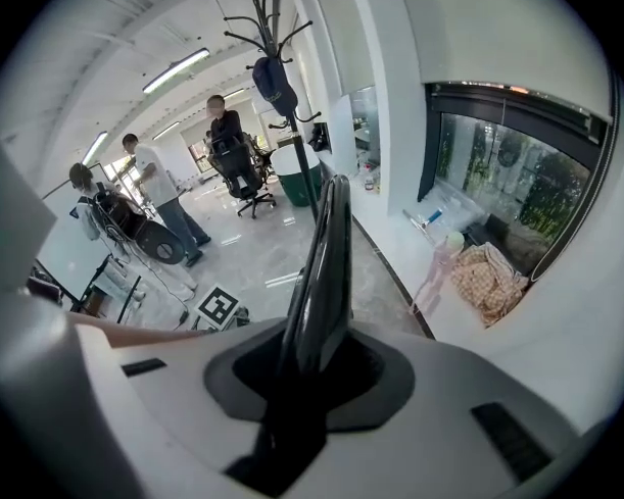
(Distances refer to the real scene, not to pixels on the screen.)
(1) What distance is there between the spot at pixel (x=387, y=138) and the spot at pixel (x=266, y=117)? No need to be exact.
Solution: About 18 feet
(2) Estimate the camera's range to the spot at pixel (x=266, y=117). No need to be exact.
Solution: About 13 feet
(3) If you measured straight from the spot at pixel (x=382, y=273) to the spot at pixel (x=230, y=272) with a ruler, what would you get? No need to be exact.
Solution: About 5 feet
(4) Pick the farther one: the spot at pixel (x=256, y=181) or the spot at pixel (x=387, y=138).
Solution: The spot at pixel (x=256, y=181)
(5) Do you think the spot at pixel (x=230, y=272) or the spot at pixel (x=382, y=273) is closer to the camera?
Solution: The spot at pixel (x=382, y=273)
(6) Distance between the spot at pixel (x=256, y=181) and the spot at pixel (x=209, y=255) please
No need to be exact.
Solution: About 4 feet
